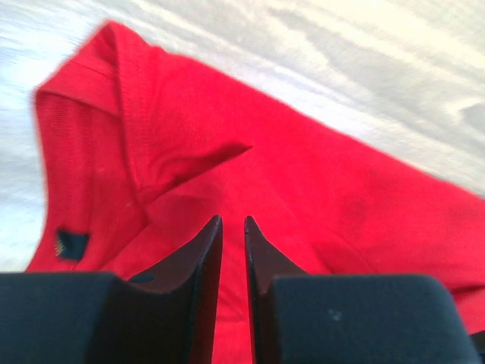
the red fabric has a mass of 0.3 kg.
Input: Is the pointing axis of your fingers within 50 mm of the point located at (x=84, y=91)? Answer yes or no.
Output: No
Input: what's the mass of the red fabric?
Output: 0.3 kg
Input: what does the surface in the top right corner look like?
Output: it's pale with greyish streaks, like wood grain.
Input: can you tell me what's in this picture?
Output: a crumpled piece of red fabric lies on a pale, wood-grained surface, with two black gripper fingers in front of it.
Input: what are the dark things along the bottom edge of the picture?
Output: they look like the two black fingers of the gripper.
